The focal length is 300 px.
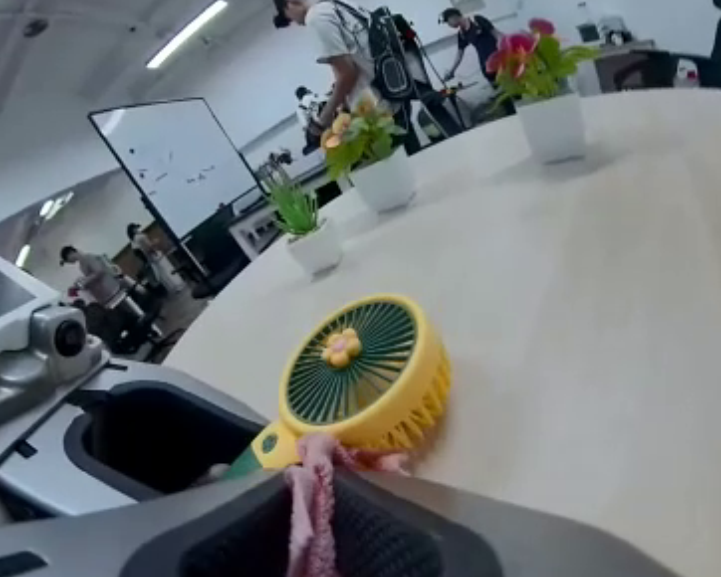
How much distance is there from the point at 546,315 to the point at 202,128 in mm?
2791

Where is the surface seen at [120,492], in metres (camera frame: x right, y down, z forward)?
(-0.078, 0.067, 0.067)

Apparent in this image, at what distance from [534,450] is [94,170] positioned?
5.206 meters

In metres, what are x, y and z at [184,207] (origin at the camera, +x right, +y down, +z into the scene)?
(-1.143, -0.558, 1.762)

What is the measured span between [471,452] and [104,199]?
5690 mm

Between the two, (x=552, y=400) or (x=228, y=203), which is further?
(x=228, y=203)

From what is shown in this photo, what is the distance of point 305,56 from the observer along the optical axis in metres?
3.920

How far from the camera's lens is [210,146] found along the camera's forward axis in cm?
218.6

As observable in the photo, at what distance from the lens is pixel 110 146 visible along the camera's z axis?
133.3 centimetres

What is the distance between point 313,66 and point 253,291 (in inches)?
193.62

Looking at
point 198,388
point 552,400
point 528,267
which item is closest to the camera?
point 552,400

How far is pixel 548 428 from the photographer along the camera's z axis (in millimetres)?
101

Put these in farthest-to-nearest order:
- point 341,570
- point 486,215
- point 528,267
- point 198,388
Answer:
point 486,215, point 528,267, point 198,388, point 341,570

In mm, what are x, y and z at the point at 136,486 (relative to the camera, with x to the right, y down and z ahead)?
(-76, 68, 73)

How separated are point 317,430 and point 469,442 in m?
0.062

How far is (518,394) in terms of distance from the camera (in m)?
0.120

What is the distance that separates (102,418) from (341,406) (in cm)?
11.2

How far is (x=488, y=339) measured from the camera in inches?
6.03

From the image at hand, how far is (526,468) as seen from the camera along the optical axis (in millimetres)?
92

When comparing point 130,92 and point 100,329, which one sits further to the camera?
point 130,92

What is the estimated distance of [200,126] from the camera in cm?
214.3

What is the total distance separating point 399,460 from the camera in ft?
0.362
